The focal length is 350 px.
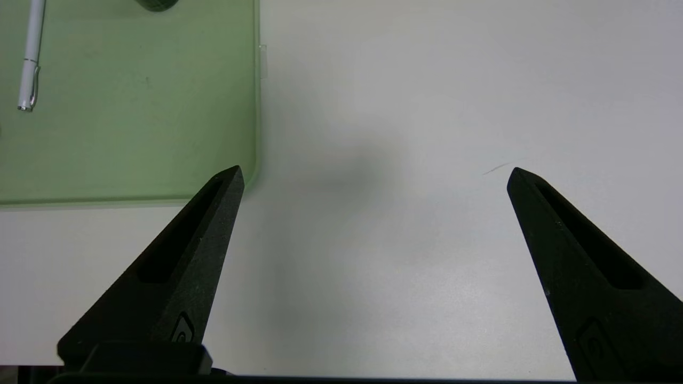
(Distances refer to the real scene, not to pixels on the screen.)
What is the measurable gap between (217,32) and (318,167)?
156 millimetres

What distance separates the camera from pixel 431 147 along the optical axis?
29.4 cm

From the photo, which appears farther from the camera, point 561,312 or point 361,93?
point 361,93

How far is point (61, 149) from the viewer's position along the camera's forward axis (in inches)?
12.53

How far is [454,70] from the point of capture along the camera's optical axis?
0.297 metres

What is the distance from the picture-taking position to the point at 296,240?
0.298 meters

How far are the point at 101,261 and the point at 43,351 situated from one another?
0.096m

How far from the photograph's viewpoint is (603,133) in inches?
11.18

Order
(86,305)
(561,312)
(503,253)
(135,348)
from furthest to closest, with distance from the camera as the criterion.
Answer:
(86,305)
(503,253)
(561,312)
(135,348)

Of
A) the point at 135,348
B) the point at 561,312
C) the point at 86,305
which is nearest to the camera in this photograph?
the point at 135,348

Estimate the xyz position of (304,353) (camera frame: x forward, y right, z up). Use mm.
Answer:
(292, -34, -134)

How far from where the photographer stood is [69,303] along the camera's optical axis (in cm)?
31.1

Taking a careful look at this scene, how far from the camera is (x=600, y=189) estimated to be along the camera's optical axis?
0.922 ft

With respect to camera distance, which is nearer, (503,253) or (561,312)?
(561,312)

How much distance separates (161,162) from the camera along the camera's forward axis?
1.018 ft

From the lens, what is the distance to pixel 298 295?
0.295 m

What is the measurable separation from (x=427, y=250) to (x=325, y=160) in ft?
0.378

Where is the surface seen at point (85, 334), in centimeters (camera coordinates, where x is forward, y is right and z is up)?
(6.2, -4.6, -2.5)

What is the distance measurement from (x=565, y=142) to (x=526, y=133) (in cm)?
3.2

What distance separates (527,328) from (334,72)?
10.59 inches

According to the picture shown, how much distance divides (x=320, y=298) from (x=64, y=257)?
0.784ft

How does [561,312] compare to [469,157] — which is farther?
[469,157]

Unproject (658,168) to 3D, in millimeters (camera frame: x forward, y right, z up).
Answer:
(279, 255, 21)
